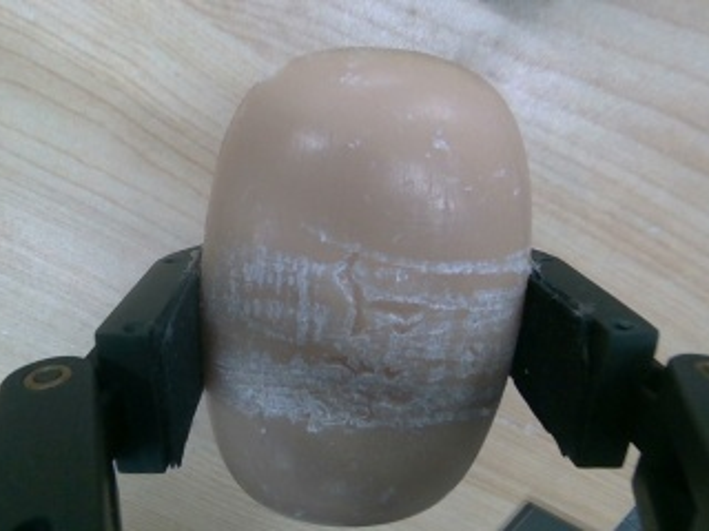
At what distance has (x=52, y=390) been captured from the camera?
60 mm

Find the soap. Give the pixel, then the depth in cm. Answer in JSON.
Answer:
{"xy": [364, 275], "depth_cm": 7.1}

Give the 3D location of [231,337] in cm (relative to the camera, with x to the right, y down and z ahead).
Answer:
(-2.0, 1.2, 7.8)

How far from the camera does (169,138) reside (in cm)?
13.0

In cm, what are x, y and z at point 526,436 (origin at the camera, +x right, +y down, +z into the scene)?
(5.9, 5.9, 16.9)

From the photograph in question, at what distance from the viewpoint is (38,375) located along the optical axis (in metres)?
0.06

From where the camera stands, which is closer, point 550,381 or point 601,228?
point 550,381

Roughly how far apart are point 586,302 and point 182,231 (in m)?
0.11

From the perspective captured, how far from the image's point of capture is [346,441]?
77mm

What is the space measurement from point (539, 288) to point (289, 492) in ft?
0.18

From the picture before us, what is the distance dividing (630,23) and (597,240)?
0.198 feet

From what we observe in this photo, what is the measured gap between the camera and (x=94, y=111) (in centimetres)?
12.6

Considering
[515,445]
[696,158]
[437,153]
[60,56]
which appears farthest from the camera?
[515,445]

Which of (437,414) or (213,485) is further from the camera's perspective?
(213,485)

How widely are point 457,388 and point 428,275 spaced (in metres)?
0.02

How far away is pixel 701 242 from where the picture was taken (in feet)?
0.50

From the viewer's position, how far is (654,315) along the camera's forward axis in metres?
0.16

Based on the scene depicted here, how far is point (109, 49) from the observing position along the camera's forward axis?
0.399ft
